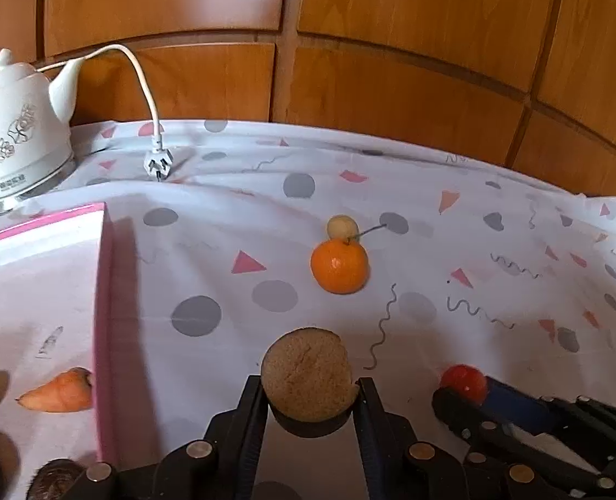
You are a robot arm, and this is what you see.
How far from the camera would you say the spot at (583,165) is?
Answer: Estimated at 47.8 cm.
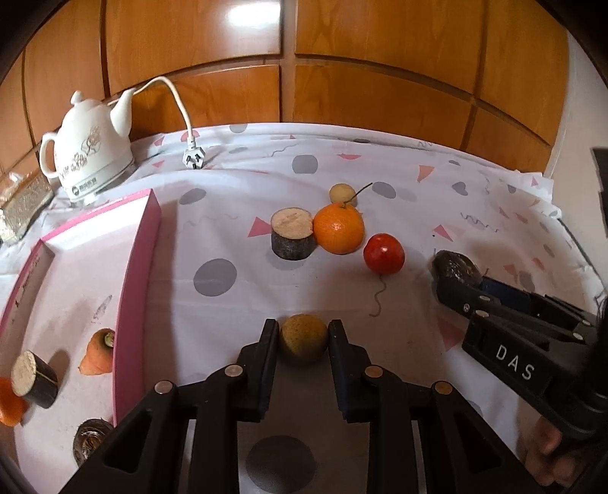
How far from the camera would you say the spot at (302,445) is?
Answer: Estimated at 8.4 cm.
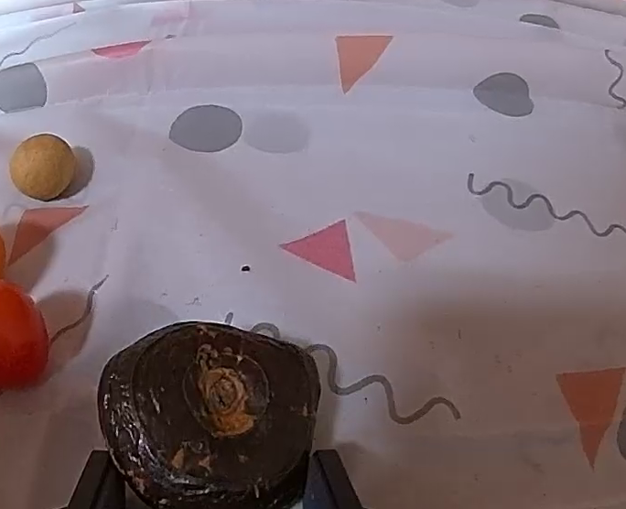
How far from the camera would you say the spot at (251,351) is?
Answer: Estimated at 12.5 cm.
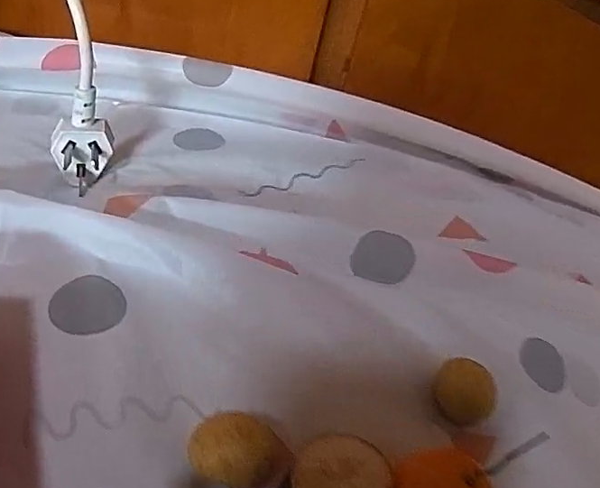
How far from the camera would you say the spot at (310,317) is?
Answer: Estimated at 22.7 cm.
